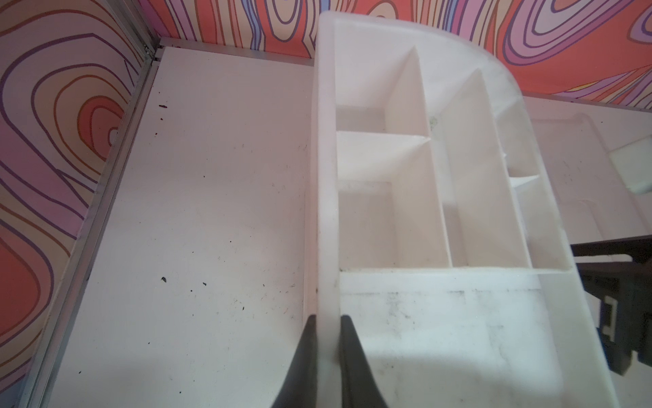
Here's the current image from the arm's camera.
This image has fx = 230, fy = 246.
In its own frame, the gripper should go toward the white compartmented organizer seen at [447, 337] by 75 millimeters right and 48 millimeters down.
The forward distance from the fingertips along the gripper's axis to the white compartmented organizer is 29 millimeters.
